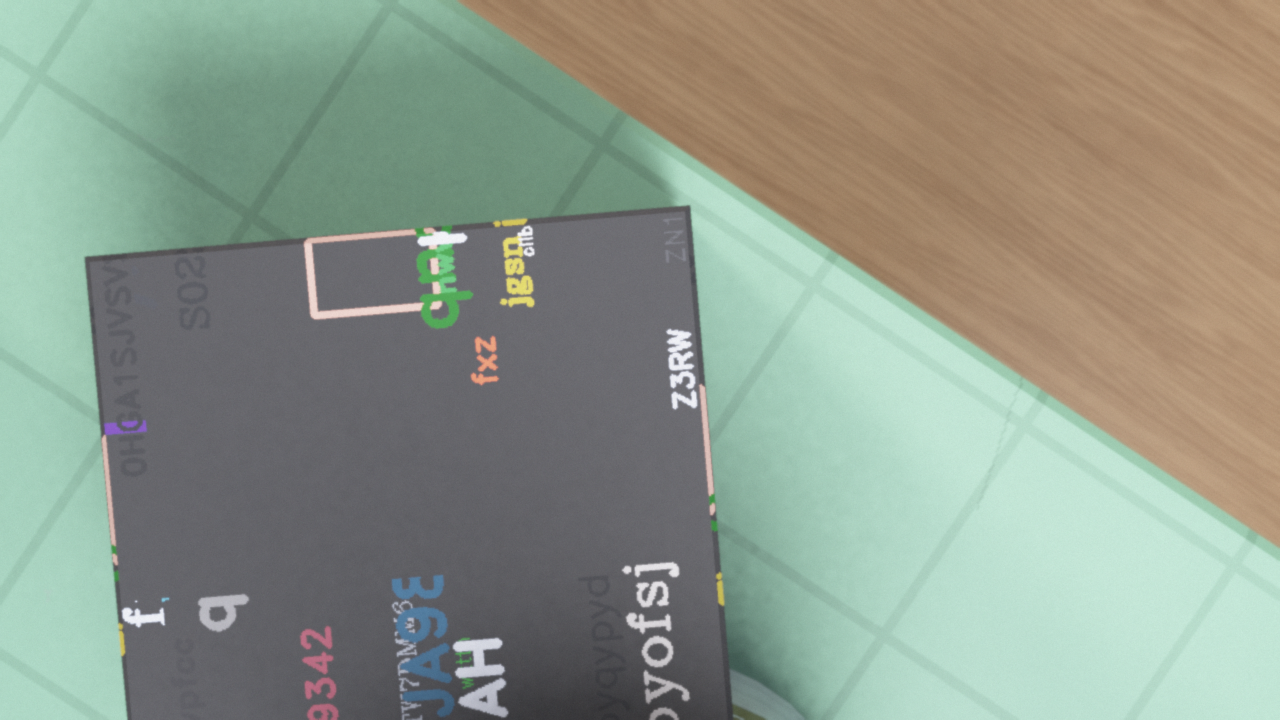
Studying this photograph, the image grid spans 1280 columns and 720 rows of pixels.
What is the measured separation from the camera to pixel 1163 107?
1.409 m

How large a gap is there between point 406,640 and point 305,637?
0.044ft

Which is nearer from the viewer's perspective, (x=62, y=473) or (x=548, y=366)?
(x=548, y=366)

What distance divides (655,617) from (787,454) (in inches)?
4.76

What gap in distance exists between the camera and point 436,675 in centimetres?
37.3

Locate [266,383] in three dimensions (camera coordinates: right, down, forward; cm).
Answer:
(-4.9, 0.3, 37.1)

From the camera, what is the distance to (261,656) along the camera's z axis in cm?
37.3

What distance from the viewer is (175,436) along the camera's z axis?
37.1cm

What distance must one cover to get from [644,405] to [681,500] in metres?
0.013

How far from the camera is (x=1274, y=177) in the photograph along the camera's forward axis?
4.627 feet

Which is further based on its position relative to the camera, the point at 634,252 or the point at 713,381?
the point at 713,381

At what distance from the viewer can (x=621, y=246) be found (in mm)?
370

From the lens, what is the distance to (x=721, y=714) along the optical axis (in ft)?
1.222

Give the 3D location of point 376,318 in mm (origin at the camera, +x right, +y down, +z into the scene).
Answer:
(-35, -5, 371)

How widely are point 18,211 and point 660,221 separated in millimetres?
162

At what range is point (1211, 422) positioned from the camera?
4.643ft

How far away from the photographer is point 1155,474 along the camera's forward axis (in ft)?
1.608

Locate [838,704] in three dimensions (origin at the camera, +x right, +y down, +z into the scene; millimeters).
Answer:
(34, 60, 491)

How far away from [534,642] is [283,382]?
47 millimetres

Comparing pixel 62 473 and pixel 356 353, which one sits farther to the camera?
pixel 62 473
